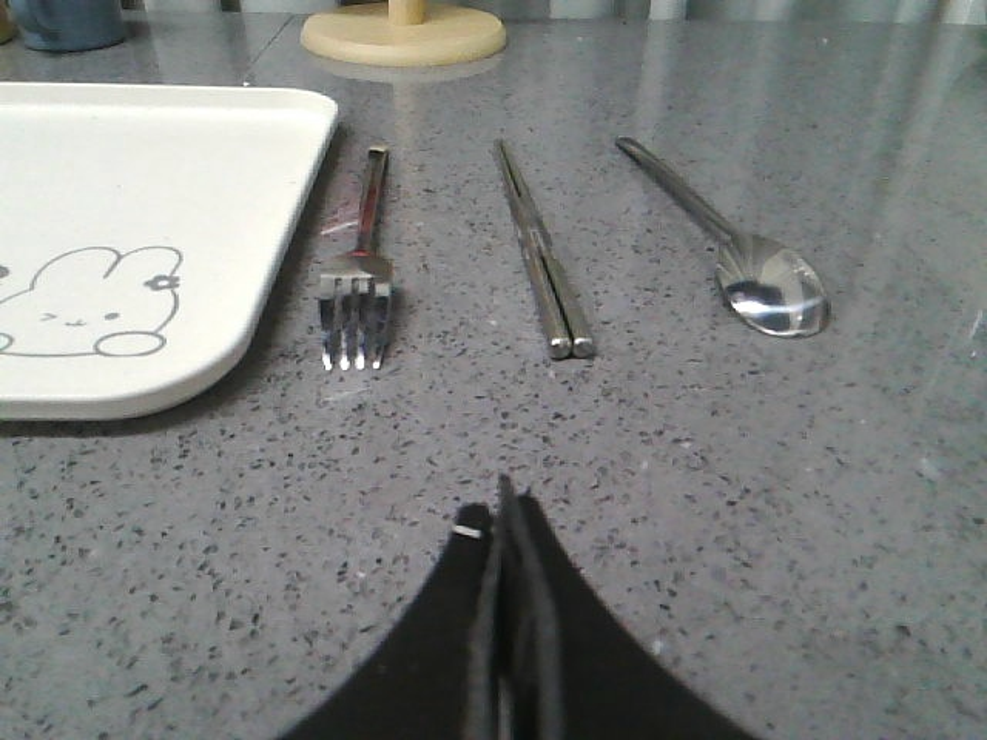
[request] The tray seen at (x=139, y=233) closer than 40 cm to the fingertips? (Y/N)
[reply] Y
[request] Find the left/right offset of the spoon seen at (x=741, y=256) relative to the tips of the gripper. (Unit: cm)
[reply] 9.0 cm right, more or less.
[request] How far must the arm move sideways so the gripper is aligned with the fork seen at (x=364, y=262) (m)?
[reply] Something like 0.045 m left.
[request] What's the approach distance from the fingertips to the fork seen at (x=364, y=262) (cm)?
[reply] 14.9 cm.
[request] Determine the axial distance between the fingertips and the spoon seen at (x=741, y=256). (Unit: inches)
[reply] Looks like 7.2 in.
